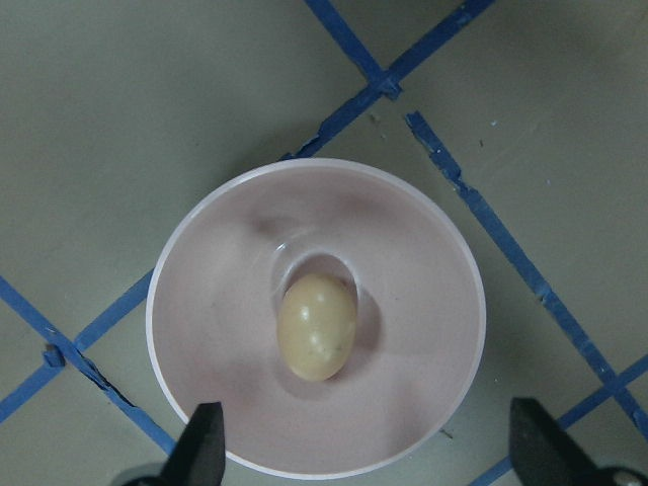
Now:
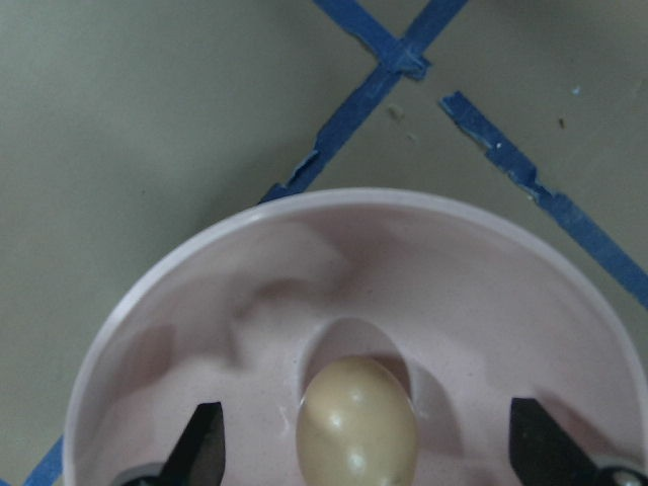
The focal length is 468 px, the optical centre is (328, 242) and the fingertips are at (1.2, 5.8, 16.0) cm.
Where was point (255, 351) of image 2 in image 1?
[261, 261]
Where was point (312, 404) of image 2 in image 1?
[291, 297]
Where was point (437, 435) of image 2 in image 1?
[370, 337]
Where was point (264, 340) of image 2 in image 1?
[267, 255]
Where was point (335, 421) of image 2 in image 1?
[304, 312]
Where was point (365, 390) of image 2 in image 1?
[326, 294]
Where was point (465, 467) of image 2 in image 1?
[384, 358]
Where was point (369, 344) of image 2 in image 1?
[334, 270]
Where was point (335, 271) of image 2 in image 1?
[319, 217]
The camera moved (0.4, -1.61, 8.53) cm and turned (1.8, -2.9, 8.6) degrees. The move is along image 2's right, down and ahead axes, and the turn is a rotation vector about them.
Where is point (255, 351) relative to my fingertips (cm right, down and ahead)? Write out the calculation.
In image 1: (261, 261)
Lens distortion: small
With the camera's turn undone = (261, 261) rotated by (-1.8, 2.9, -8.6) degrees = (289, 284)
Shift in y = 284 - 351 = -67 px
Pixels from centre = 284 - 242 = 42 px
Depth = (focal length * move down - pixels from centre * move ahead) / shift = (468 * (-1.61) - 42 * 8.53) / (-67) = (-753.48 - 358.26) / (-67) = -1111.74 / (-67) = 16.6 cm
Right of the camera = (x - centre x) * depth / focal length = (255 - 328) * 16.6 / 468 = -2.6 cm
Down from the camera = (y - centre y) * depth / focal length = (351 - 242) * 16.6 / 468 = 3.9 cm
Offset = (right, down, depth) - fingertips = (-2.6, 3.9, 16.6) - (1.2, 5.8, 16.0) = (-3.8, -1.9, 0.6) cm
Would closing now pinch that exact spot? no
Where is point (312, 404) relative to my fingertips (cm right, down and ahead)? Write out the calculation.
In image 1: (291, 297)
Lens distortion: small
With the camera's turn undone = (291, 297) rotated by (-1.8, 2.9, -8.6) degrees = (324, 315)
Shift in y = 315 - 404 = -89 px
Pixels from centre = 315 - 242 = 73 px
Depth = (focal length * move down - pixels from centre * move ahead) / shift = (468 * (-1.61) - 73 * 8.53) / (-89) = (-753.48 - 622.69) / (-89) = -1376.17 / (-89) = 15.5 cm
Right of the camera = (x - centre x) * depth / focal length = (312 - 328) * 15.5 / 468 = -0.5 cm
Down from the camera = (y - centre y) * depth / focal length = (404 - 242) * 15.5 / 468 = 5.4 cm
Offset = (right, down, depth) - fingertips = (-0.5, 5.4, 15.5) - (1.2, 5.8, 16.0) = (-1.7, -0.4, -0.5) cm
Would closing now pinch that exact spot? yes
